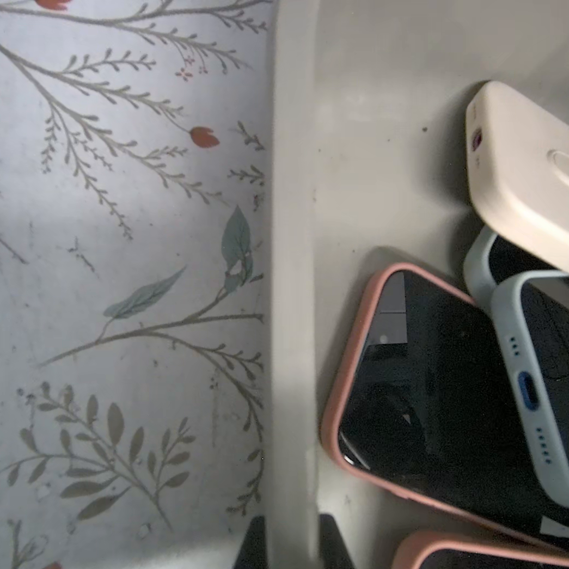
How far do I need to slide sideways to line up with the pink-cased phone near (421, 543), in mm? Tell me briefly.
About 41 millimetres to the right.

Am I supposed to move up or down in my camera frame to point at the pink-cased phone near (421, 543)? Tell me briefly.
In the picture, down.

What's the approach-axis offset to the pink-cased phone near (421, 543) from the fingertips, in mm? Tell me briefly.
Close to 10 millimetres.

